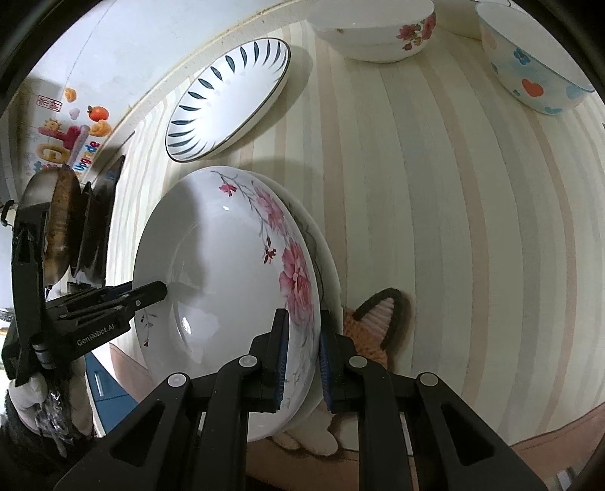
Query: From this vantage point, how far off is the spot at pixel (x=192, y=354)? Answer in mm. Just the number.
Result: 182
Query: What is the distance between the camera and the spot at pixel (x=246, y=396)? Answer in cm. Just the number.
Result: 6.4
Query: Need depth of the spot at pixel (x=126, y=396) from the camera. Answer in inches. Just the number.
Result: 11.5
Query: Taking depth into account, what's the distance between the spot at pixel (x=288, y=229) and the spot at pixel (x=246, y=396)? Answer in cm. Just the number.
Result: 8.0
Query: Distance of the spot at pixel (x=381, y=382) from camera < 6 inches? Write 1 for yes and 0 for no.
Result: 1
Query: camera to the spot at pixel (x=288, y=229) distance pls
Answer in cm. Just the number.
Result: 11.7
